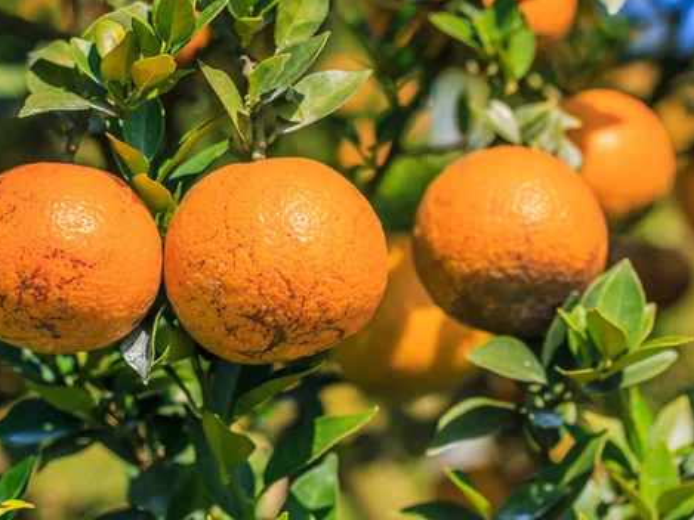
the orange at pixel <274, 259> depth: 0.488 m
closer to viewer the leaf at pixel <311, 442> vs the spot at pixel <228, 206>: the spot at pixel <228, 206>
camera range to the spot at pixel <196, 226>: 0.498 m
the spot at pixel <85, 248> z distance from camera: 0.488 m
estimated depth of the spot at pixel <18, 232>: 0.489 m
